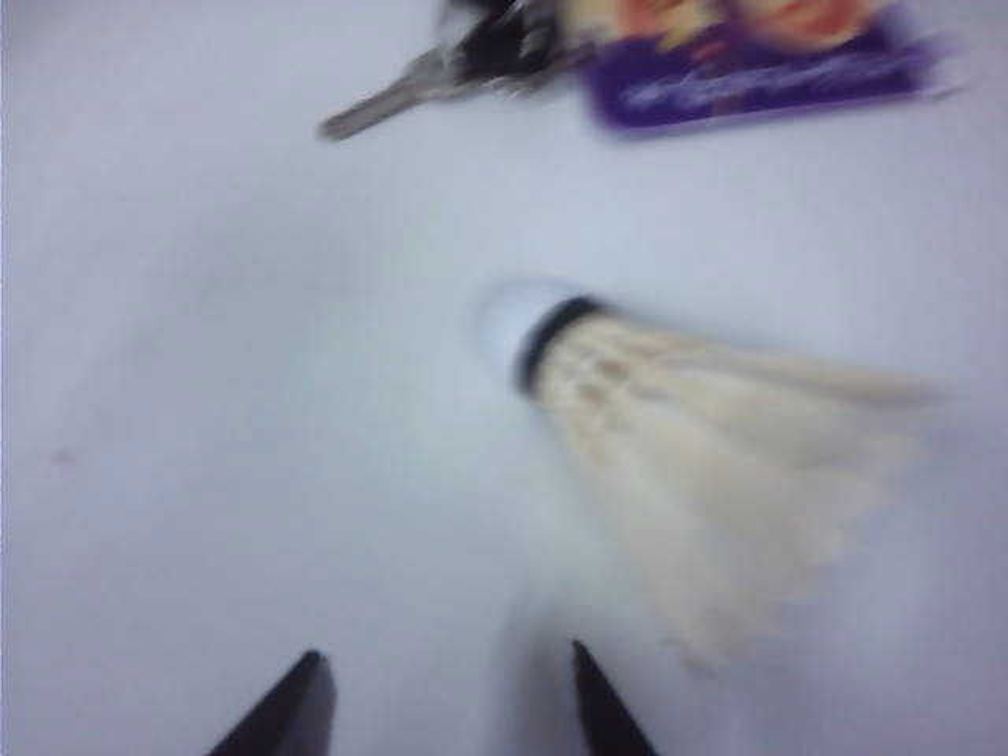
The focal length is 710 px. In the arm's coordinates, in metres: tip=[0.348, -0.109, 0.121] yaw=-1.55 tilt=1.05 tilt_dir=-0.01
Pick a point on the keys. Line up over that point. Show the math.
Keys: at (427, 71)
Spot straight below the gripper: (452, 710)
Gap right in the image ~ -0.018 m
Gap up in the image ~ 0.167 m
Image right, in the arm's axes = (cos(yaw), sin(yaw)) = (cos(-1.55), sin(-1.55)) = (0.021, -1.000)
Image up, in the arm's axes = (-sin(yaw), cos(yaw)) = (1.000, 0.021)
Move = gap right * image right + gap up * image up = -0.018 * (0.021, -1.000) + 0.167 * (1.000, 0.021) = (0.167, 0.022) m
Target = tip + move = (0.348, -0.109) + (0.167, 0.022) = (0.515, -0.087) m
Length of the move = sqrt(0.167**2 + 0.022**2) = 0.168 m
Lined up before the move (within 0.02 m)? 0.168 >= 0.02, so no
